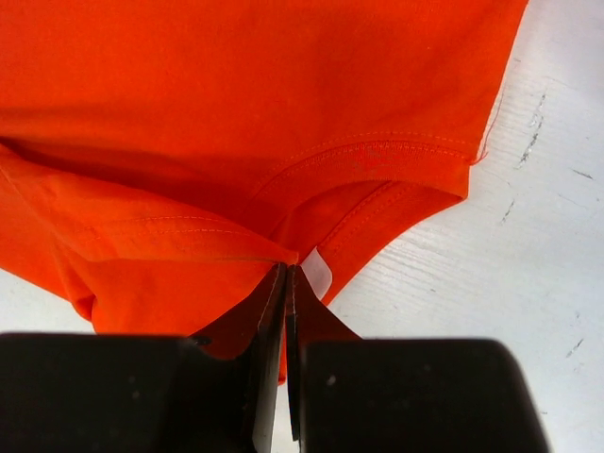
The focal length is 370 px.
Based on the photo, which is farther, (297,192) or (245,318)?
(297,192)

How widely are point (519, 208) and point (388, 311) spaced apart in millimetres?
96

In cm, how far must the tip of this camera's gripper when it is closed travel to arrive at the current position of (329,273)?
7.1

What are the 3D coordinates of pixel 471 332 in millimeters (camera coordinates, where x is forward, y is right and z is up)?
(231, 106, -63)

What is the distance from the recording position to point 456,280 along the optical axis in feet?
0.718

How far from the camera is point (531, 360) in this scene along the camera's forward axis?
23.4 cm

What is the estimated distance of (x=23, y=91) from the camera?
0.666 feet

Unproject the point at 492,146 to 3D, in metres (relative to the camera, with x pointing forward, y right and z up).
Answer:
(0.188, 0.097, 0.044)

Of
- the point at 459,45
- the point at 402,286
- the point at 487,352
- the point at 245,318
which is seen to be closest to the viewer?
the point at 487,352

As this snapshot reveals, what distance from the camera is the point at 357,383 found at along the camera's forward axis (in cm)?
3.1

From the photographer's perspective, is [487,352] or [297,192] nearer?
[487,352]

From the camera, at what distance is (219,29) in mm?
177

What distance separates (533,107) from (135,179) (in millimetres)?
215

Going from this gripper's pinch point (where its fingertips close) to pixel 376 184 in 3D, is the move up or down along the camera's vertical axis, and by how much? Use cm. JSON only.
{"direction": "up", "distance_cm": 4.2}

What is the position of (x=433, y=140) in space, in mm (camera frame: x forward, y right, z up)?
(176, 63, 44)

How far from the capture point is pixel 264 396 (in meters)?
0.067

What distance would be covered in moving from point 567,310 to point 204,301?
0.220 meters

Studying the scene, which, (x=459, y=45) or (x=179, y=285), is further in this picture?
(x=179, y=285)

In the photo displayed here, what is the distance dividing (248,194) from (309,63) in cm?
7.6

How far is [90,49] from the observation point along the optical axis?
0.624ft

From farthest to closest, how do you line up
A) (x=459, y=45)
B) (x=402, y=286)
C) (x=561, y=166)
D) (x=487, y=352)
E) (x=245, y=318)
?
(x=402, y=286) > (x=561, y=166) > (x=459, y=45) > (x=245, y=318) > (x=487, y=352)

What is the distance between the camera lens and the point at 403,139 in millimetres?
180

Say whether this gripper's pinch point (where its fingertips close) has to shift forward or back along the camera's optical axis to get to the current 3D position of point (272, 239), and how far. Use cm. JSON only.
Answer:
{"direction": "forward", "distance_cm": 6.5}

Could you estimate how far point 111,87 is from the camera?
19.5cm

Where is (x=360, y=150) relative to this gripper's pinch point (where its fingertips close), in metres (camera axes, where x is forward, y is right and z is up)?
(0.039, 0.036, 0.058)

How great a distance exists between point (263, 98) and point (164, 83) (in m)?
0.053

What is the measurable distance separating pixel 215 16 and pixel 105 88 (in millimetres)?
72
